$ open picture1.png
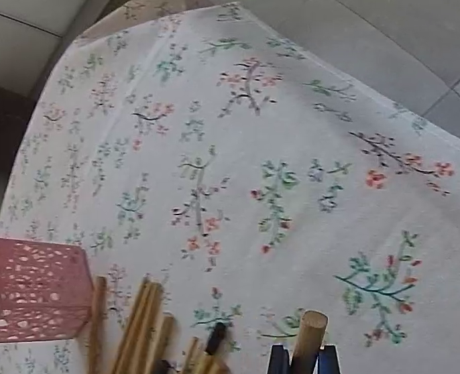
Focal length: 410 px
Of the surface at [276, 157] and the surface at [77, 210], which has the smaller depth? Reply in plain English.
The surface at [276, 157].
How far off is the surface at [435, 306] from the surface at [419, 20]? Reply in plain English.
447 millimetres
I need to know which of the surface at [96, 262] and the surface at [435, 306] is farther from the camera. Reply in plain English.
The surface at [96, 262] is further away.
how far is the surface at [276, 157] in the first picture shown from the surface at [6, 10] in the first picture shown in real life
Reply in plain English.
My estimate is 1095 millimetres.
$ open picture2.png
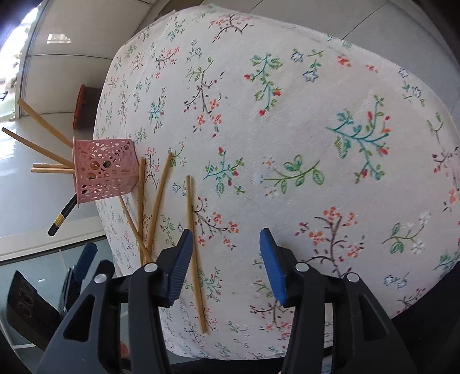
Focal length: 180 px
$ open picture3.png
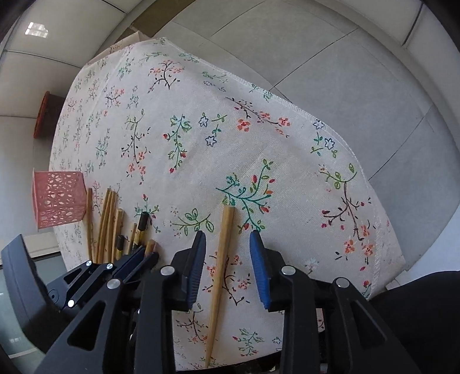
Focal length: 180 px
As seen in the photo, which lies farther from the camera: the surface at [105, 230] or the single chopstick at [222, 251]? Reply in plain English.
My answer is the surface at [105, 230].
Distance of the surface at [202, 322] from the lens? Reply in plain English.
It's about 156 millimetres away.
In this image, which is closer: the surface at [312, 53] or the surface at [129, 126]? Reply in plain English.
Going with the surface at [129, 126].
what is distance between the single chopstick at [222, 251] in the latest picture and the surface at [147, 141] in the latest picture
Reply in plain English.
approx 130 millimetres
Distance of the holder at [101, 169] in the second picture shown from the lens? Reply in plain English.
191 millimetres, roughly.
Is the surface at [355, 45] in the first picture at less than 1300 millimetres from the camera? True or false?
true
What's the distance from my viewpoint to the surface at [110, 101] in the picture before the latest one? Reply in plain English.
About 293 millimetres.
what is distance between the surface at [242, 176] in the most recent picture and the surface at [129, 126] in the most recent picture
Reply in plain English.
My estimate is 150 millimetres.
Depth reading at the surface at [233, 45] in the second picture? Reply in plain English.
About 120 millimetres.
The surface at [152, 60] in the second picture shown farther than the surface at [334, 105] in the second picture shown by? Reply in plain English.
by 110 millimetres
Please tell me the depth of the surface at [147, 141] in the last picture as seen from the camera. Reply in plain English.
Around 170 millimetres.
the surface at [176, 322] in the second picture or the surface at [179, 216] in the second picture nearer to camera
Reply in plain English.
The surface at [179, 216] in the second picture is nearer the lens.
